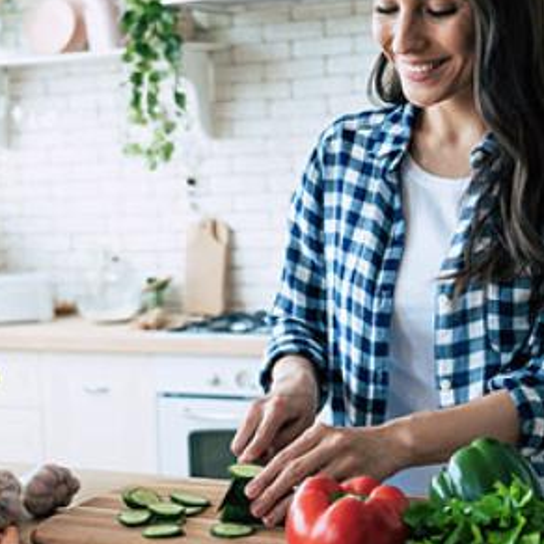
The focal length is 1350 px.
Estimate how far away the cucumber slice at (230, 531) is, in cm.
182.7
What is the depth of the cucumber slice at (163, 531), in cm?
184.1
